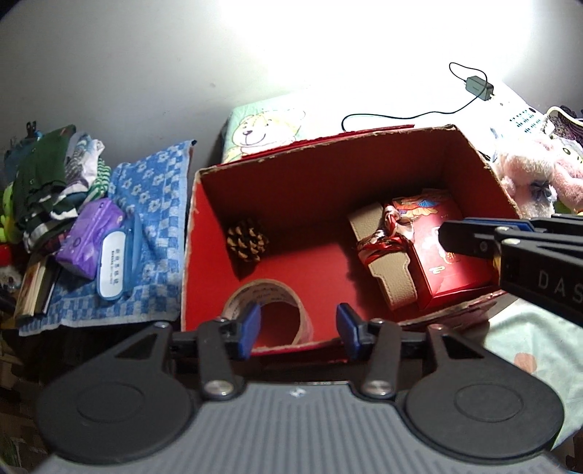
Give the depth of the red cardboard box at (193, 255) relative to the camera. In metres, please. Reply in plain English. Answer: 0.22 m from the camera.
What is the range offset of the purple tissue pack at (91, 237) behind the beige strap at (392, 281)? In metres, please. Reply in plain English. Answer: Roughly 0.13 m.
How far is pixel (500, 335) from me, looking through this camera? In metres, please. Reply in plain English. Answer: Somewhere near 0.24 m.
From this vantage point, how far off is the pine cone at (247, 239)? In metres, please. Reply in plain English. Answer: That's 0.31 m.
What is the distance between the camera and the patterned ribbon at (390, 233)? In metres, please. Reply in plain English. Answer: Somewhere near 0.29 m.
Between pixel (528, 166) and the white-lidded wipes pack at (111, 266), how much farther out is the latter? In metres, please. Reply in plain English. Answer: About 0.18 m further away.
